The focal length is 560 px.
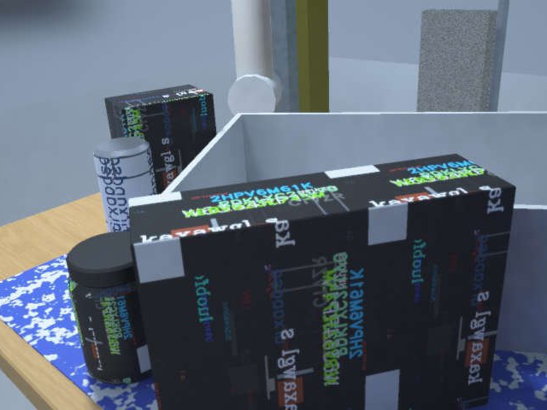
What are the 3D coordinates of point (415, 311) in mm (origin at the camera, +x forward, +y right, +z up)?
(337, 85, -64)

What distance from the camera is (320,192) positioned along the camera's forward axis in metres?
0.325

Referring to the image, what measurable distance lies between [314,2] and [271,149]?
4.994 feet

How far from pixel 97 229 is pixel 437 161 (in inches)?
17.84

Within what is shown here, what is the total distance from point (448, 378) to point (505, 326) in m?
0.089

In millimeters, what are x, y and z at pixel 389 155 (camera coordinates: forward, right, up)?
(650, 134, 58)

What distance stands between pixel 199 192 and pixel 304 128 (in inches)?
13.45

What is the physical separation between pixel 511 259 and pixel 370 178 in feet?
0.456

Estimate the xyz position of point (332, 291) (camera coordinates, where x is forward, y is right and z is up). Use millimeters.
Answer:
(316, 33, -49)

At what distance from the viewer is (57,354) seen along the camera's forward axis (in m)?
0.456

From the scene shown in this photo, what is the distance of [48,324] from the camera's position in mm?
496

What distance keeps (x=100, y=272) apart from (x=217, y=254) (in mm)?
125

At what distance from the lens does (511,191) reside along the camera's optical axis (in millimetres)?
320

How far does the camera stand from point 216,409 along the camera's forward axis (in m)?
0.328

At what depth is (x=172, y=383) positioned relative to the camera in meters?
0.314

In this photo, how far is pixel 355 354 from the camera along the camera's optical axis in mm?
338

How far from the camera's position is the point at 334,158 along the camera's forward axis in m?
0.664

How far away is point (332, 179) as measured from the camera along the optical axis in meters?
0.343
